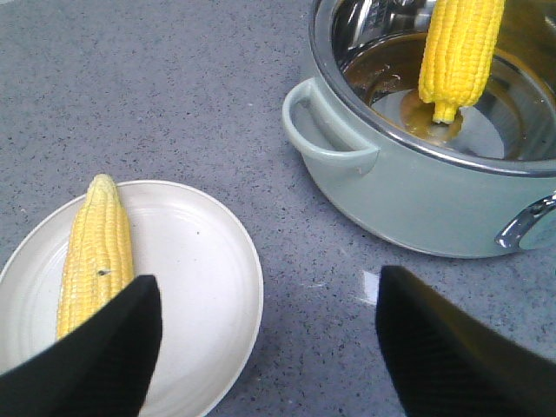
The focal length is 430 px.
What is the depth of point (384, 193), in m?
0.290
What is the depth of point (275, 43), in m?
0.495
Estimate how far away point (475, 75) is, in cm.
33.3
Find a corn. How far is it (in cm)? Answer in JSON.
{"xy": [99, 262], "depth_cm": 30.1}
